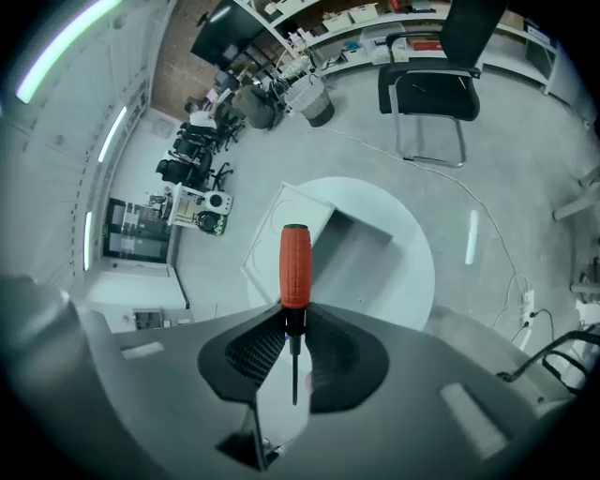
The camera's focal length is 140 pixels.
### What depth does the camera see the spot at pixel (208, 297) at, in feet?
About 7ft

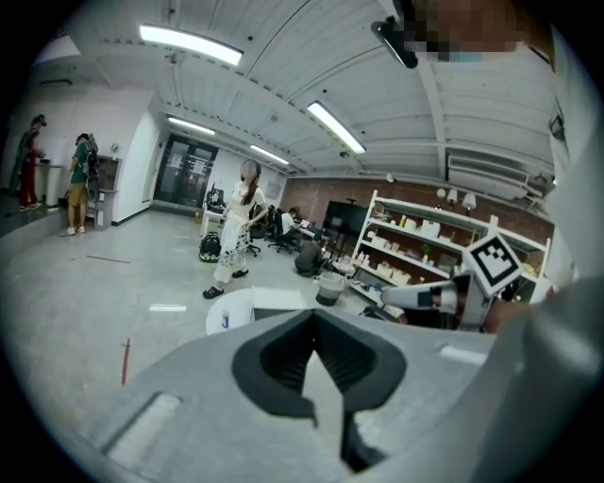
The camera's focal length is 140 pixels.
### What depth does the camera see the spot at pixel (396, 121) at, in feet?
About 5ft

